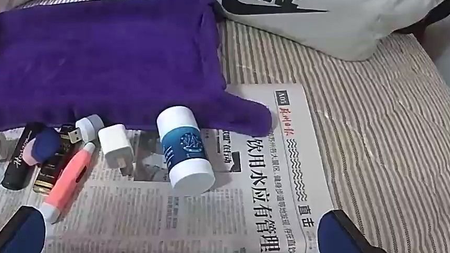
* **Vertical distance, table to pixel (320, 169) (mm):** 0
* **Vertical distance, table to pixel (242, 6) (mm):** 39
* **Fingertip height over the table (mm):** 123
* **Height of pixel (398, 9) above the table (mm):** 94
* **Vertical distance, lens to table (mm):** 243
